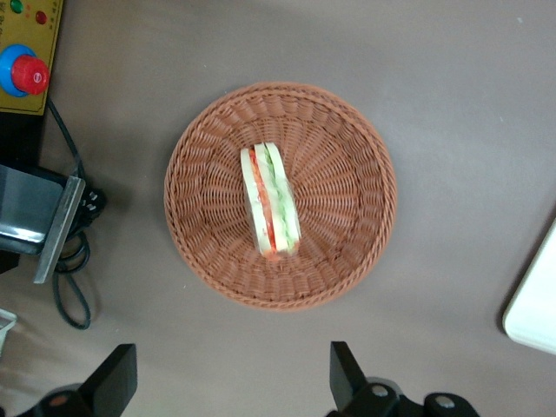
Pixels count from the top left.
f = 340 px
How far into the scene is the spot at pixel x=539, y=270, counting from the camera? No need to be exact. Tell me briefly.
Somewhere near 49 cm.
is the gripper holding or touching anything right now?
No, the gripper is open and not holding or touching anything.
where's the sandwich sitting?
The sandwich is in the round brown woven basket.
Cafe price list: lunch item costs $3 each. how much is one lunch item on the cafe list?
$3
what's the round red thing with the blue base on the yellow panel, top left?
a red push button
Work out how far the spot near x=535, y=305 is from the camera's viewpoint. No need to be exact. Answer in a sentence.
The camera is 50 cm from the spot near x=535, y=305.
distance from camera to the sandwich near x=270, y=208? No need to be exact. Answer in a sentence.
It's roughly 38 cm from the lens.
